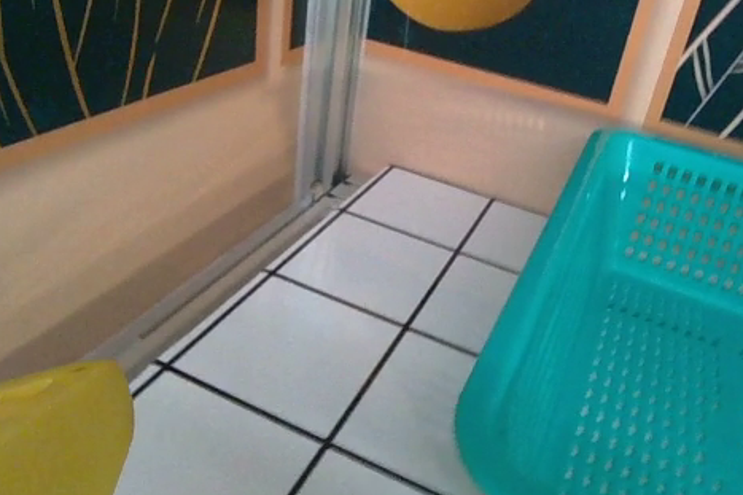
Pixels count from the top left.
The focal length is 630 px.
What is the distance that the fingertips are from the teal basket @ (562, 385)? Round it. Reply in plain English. I'd put it at 0.28 m.
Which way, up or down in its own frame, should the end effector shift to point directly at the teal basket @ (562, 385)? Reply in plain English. It's down in the gripper's frame.
